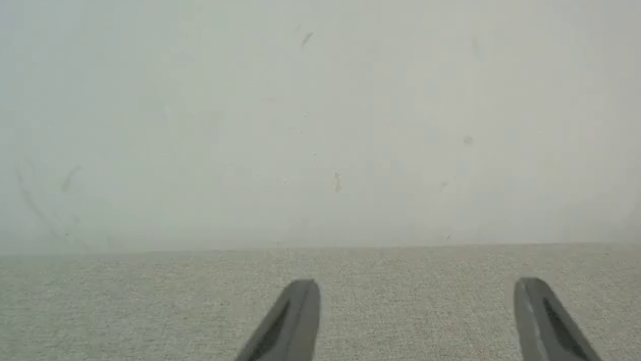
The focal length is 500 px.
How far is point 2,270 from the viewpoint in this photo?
35.7 centimetres

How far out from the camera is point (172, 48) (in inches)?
17.40

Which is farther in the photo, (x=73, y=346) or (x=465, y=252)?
(x=465, y=252)

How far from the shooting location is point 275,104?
0.46 metres

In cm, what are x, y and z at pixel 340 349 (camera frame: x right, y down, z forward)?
(1.0, 8.7, 25.8)

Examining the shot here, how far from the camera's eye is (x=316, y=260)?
1.171ft

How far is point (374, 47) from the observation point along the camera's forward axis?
44.1 cm

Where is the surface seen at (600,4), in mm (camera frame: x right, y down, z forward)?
(252, -163, 422)

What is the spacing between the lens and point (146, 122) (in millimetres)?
470

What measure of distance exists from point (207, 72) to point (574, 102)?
33.9cm

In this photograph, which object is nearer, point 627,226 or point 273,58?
point 273,58

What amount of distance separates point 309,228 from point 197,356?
0.27 m

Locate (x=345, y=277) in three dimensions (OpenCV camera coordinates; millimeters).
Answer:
(17, 64, 330)

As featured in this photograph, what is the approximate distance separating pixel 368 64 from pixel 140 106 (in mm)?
193

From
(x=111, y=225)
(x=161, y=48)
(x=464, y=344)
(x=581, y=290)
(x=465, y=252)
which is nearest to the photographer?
(x=464, y=344)

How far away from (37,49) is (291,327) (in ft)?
1.41

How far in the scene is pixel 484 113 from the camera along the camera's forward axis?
0.47 metres

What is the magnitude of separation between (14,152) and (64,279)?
0.19 meters

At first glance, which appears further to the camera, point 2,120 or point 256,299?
point 2,120

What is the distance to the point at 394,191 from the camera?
50.2 centimetres

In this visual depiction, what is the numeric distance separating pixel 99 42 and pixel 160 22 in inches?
1.96

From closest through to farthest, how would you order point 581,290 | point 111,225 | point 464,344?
point 464,344
point 581,290
point 111,225

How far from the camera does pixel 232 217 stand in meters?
0.51
